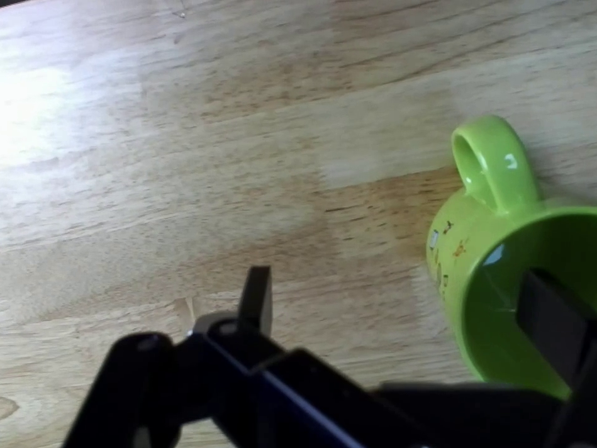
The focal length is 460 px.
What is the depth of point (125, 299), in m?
0.30
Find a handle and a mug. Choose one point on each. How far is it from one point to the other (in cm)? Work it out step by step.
Handle: at (494, 170), depth ≈ 17.5 cm
Mug: at (506, 230), depth ≈ 16.7 cm
Gap in the image plane ≈ 2.3 cm
Depth gap = 17.5 − 16.7 = 0.8 cm
Total distance = √(gap in the image plane² + depth gap²) = √(2.3² + 0.8²) = 2.4 cm
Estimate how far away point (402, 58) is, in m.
0.25
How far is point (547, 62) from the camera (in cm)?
23.8
